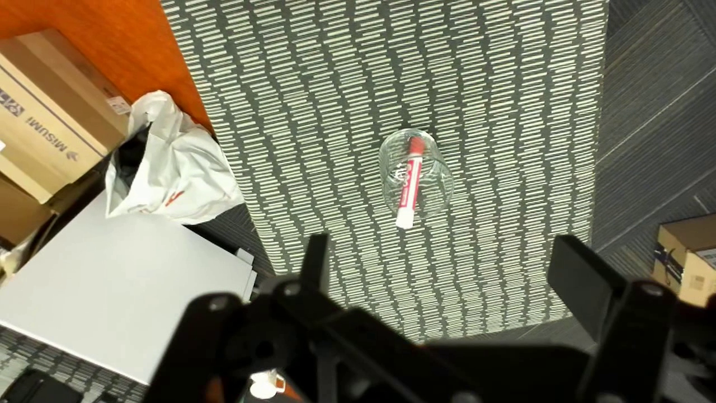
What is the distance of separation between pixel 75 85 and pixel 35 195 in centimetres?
27.0

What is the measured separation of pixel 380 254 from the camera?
61.4 cm

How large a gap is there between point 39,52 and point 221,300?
1.06m

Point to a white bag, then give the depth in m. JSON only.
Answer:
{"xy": [184, 173], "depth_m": 0.964}

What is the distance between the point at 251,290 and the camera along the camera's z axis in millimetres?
1183

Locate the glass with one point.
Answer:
[435, 192]

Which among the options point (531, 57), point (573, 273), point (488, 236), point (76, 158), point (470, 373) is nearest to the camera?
point (470, 373)

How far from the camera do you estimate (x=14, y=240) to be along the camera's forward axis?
0.86m

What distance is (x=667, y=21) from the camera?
3.389 ft

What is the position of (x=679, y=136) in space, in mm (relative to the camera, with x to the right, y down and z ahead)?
(922, -192, 1193)

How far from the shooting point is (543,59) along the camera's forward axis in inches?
18.80

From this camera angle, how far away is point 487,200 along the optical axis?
1.881 feet

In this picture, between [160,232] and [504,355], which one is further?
[160,232]

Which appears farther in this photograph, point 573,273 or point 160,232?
point 160,232

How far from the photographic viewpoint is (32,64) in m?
0.84

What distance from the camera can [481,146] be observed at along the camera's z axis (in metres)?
0.53

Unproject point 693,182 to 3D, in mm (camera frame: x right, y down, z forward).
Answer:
(1026, -63, 1271)

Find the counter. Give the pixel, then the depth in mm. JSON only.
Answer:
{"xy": [504, 112], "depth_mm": 508}

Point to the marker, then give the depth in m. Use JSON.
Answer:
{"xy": [411, 178], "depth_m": 0.488}

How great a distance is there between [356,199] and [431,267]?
0.564 ft

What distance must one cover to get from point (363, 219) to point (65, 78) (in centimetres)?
78.3
